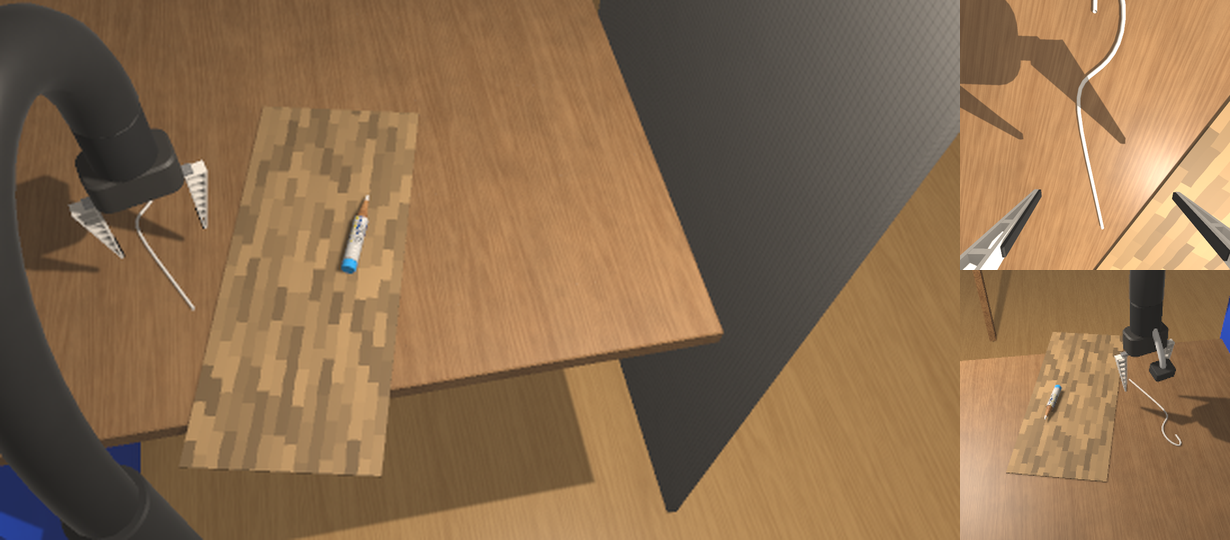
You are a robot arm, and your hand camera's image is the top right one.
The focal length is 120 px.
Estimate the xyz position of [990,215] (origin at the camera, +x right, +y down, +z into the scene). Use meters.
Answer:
(-0.127, 0.098, 0.148)

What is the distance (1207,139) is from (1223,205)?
0.080 m

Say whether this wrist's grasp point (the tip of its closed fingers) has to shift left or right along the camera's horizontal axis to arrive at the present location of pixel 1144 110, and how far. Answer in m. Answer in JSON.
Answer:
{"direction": "right", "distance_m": 0.039}

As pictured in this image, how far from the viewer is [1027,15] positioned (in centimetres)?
10.8

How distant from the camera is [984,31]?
4.36 inches

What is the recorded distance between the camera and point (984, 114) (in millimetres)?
125

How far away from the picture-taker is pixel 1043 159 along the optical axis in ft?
0.436

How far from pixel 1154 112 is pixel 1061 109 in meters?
0.093

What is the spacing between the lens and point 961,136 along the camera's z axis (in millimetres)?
130

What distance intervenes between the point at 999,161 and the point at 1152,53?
0.621 feet

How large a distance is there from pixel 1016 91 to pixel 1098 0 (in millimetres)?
108

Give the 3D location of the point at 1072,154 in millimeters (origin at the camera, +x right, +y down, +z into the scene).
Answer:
(-24, 21, 131)

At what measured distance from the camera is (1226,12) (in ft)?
0.340

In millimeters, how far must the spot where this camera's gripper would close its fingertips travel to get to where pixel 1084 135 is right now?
60

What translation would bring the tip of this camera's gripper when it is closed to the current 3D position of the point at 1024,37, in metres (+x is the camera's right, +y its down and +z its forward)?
(-0.073, -0.131, 0.023)

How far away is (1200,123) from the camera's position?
122 millimetres

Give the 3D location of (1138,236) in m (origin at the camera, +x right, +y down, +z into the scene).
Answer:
(0.053, 0.121, 0.146)

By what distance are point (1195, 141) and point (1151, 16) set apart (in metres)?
0.123

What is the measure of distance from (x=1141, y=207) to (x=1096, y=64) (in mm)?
160

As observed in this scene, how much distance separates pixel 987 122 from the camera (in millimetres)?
127

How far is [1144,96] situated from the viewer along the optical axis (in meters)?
0.118
